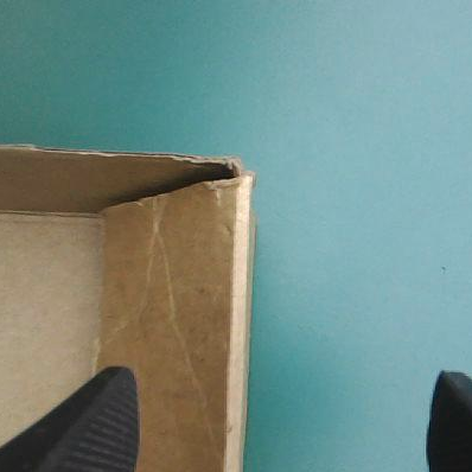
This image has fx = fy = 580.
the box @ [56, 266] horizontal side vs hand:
left
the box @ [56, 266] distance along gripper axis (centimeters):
17.4
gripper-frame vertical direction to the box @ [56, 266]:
down
